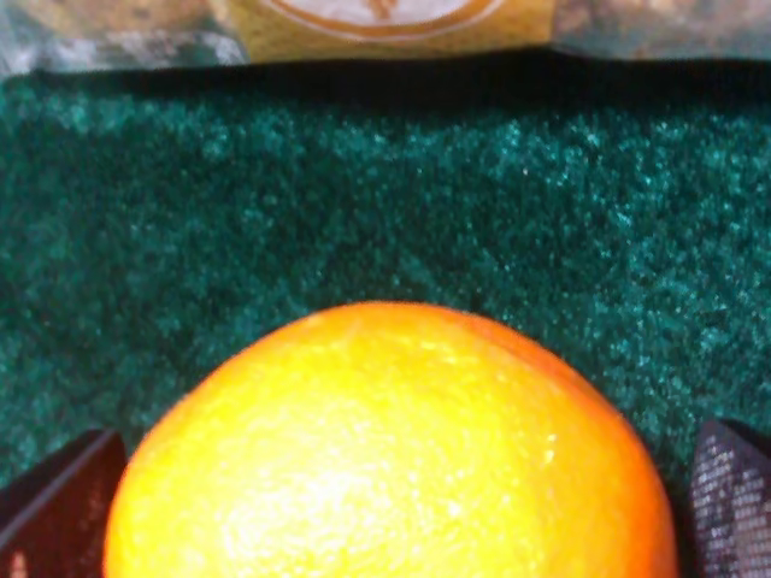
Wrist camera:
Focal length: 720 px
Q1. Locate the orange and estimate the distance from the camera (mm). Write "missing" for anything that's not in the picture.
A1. column 393, row 444, 78 millimeters

